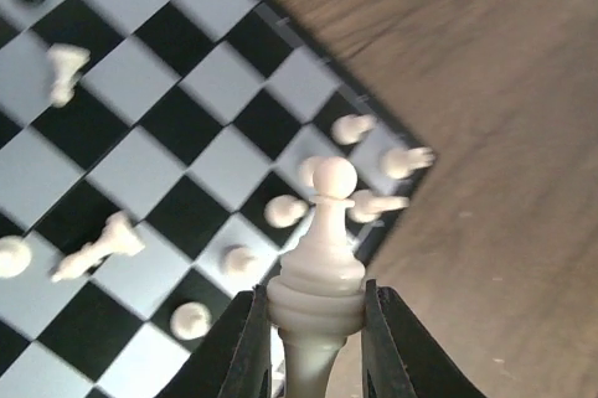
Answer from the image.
forward distance from fingertips along the approach axis to the board at (207, 93): 6 in
the board at (207, 93) left-right offset relative to the gripper: 2 in left
